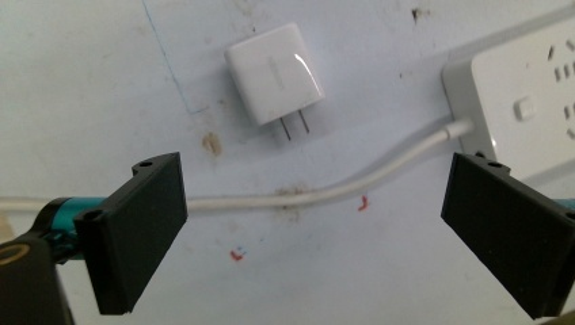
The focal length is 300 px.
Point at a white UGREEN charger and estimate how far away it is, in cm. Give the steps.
Pixel: (274, 76)
Opposite edges: (258, 35), (289, 113)
Size in the image = √((289 - 258)² + (113 - 35)²) = 84 px
Actual size ≈ 4.8 cm
Depth = focal length × actual size / size in the image = 300 × 4.8 / 84 = 17.1 cm
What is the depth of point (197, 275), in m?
0.205
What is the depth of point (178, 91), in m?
0.194
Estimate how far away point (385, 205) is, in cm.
21.2
